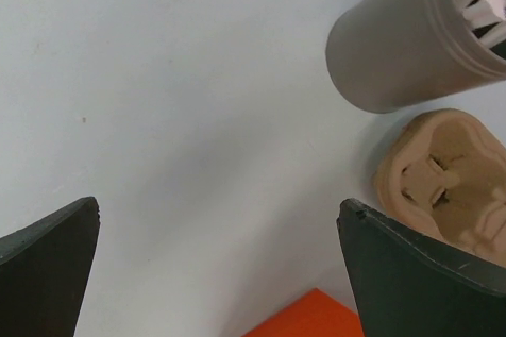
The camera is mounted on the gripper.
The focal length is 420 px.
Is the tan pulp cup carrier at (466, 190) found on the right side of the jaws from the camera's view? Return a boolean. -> true
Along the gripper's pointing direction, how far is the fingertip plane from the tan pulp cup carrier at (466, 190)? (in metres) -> Approx. 0.13 m.
